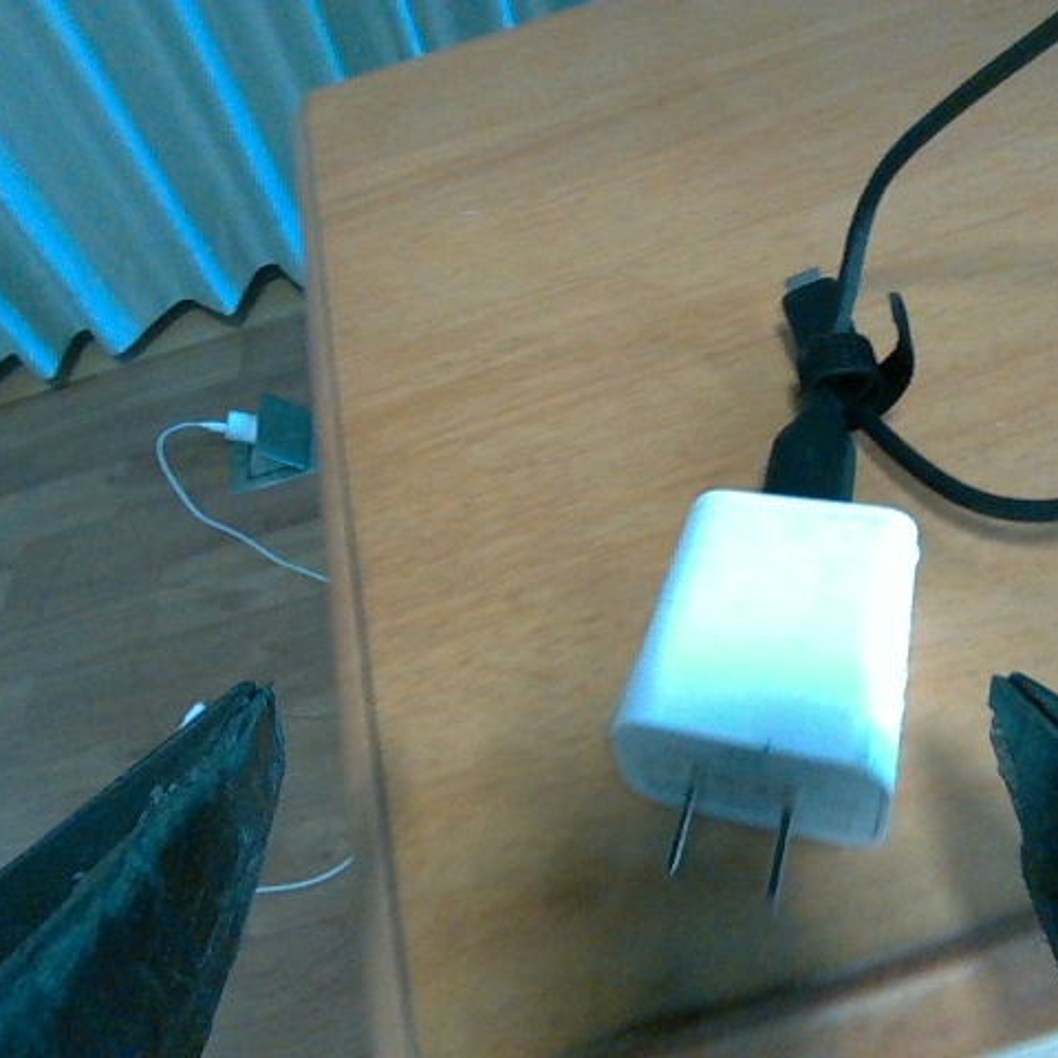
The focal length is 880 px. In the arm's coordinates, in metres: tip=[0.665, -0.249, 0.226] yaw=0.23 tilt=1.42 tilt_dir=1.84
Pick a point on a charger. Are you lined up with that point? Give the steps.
Charger: at (776, 664)
Where the gripper would land, going straight down: (662, 927)
Error right in the image: about 0.022 m
Error up in the image: about 0.019 m
Image right, in the arm's axes = (cos(yaw), sin(yaw)) = (cos(0.23), sin(0.23)) = (0.974, 0.228)
Image up, in the arm's axes = (-sin(yaw), cos(yaw)) = (-0.228, 0.974)
Move = error right * image right + error up * image up = 0.022 * (0.974, 0.228) + 0.019 * (-0.228, 0.974) = (0.017, 0.024) m
New position = tip + move = (0.665, -0.249) + (0.017, 0.024) = (0.682, -0.225) m
Distance to move = sqrt(0.017^2 + 0.024^2) = 0.029 m
Lined up (within 0.02 m)? 0.029 >= 0.02, so no
